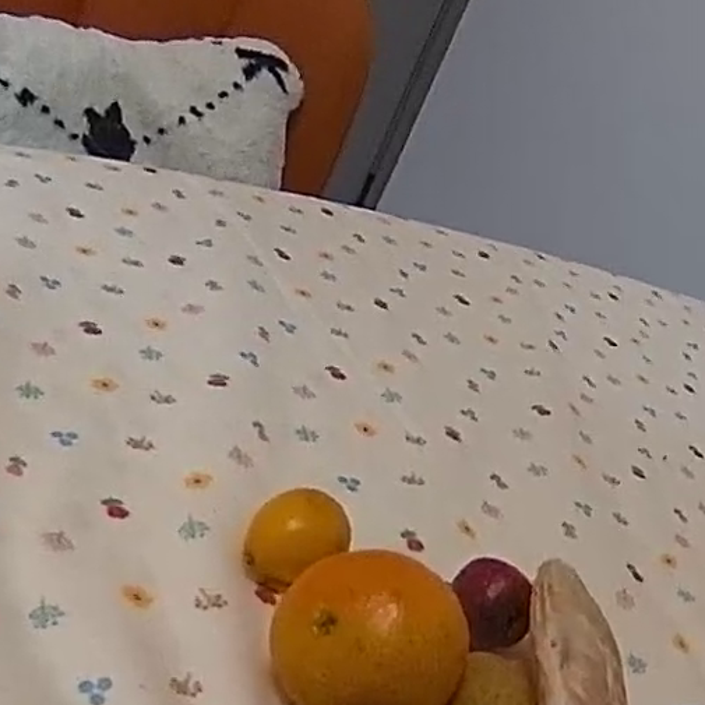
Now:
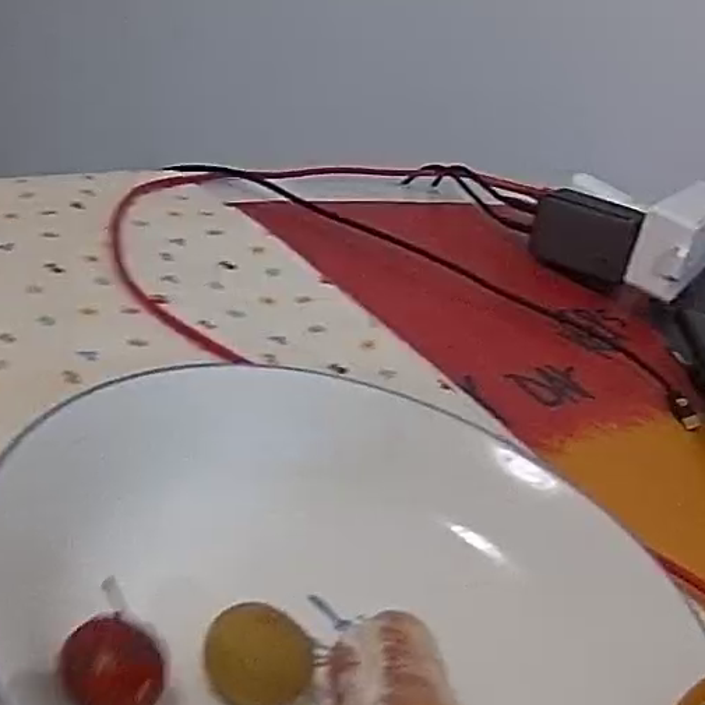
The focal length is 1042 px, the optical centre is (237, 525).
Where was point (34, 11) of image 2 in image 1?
[513, 122]
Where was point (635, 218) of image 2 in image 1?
out of view
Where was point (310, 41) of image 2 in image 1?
out of view
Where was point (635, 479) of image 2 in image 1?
out of view
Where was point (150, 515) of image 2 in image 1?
out of view
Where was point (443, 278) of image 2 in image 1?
out of view
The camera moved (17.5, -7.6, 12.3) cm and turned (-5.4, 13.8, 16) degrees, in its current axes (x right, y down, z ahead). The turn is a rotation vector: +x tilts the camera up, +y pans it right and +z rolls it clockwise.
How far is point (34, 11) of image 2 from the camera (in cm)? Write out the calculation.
Same point in image 1: (513, 122)
Lens distortion: too large to triangulate
Estimated depth ≈ 149.0 cm
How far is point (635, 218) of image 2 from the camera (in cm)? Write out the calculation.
Same point in image 1: out of view, so can't triangulate
Estimated depth ≈ 55.5 cm
